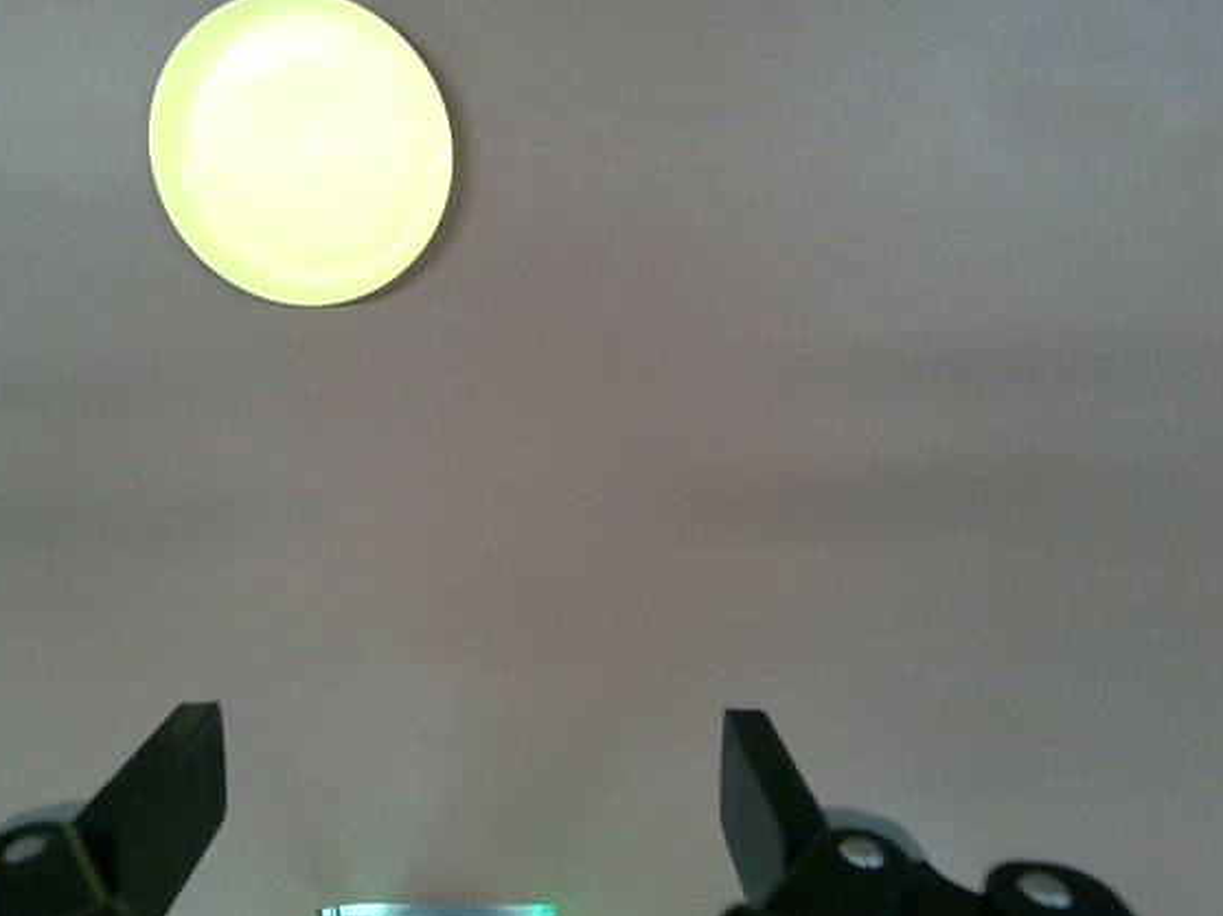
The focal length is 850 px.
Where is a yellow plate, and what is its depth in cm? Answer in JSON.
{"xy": [301, 150], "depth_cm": 52.7}
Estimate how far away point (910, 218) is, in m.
0.541
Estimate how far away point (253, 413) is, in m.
0.580
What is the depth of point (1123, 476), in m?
0.588
